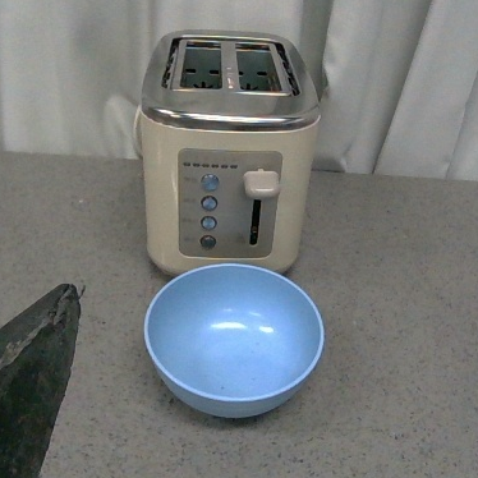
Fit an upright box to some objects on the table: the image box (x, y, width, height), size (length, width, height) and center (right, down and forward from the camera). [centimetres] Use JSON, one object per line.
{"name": "blue bowl", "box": [144, 263, 181, 155], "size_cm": [13.4, 13.2, 5.9], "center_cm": [-0.5, 8.8, 40.6]}

